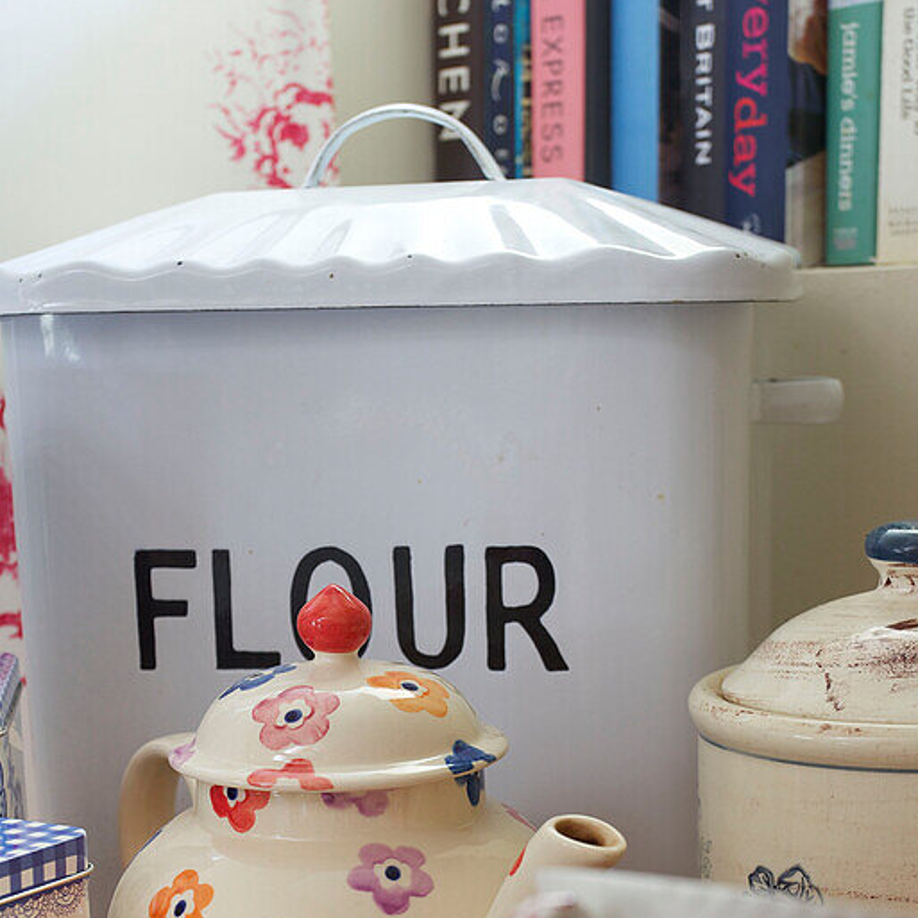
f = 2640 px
* **depth reading for the floral teapot (mm):** 797
* **deeper object, pixel x=283, y=723 vs the white enamel flour bin located at x=391, y=467:** white enamel flour bin located at x=391, y=467
* **measured depth of the flour bin lid located at x=394, y=253 (mm):** 899
* **distant one of pixel x=720, y=24, pixel x=183, y=299:** pixel x=720, y=24
* **estimated depth of the teapot lid located at x=340, y=718 (mm):** 801
